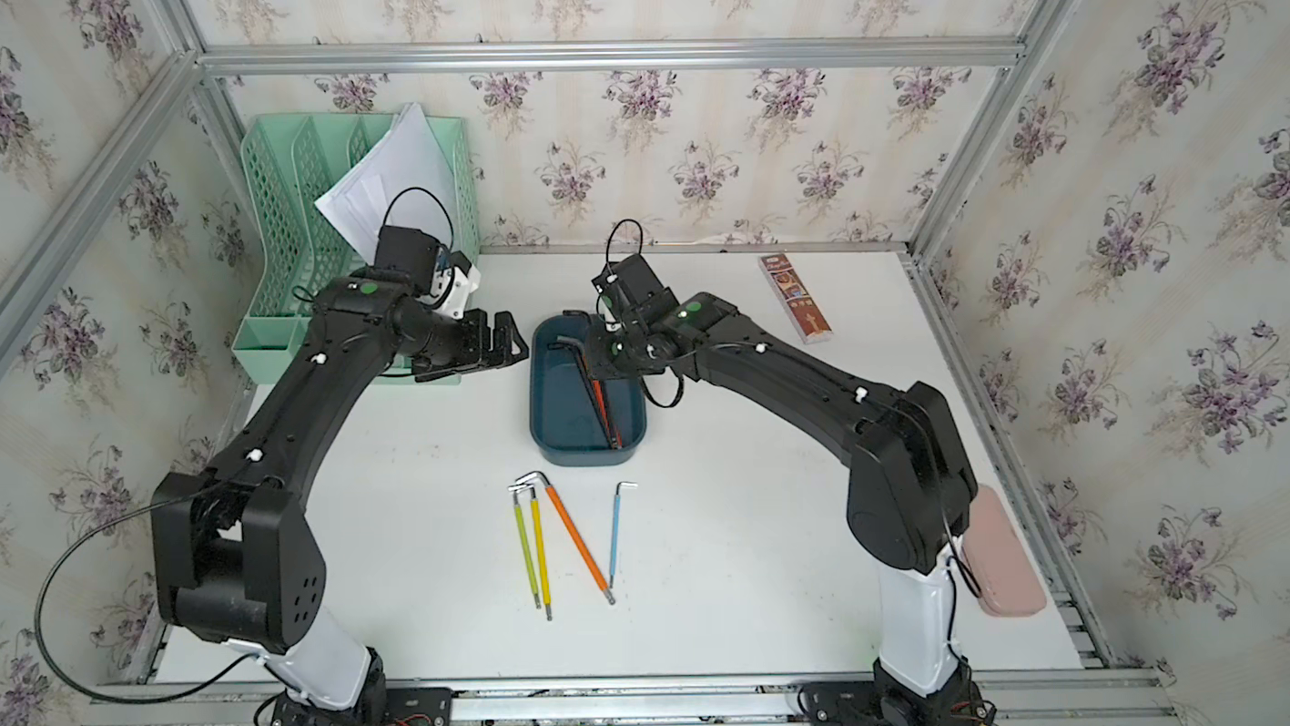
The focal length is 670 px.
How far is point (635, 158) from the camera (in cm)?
114.0
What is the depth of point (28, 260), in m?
0.67
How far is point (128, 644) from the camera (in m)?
0.83
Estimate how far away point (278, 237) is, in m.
1.12
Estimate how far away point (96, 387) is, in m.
0.80
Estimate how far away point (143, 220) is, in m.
0.88
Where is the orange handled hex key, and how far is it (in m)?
(554, 497), 0.921 m
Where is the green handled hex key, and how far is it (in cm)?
(513, 492), 92.6 cm
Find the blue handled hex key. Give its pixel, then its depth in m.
(616, 499), 0.922 m
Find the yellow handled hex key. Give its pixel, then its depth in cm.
(539, 536), 88.7 cm
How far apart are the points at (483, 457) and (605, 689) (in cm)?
33.9
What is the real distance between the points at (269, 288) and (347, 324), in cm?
61.1
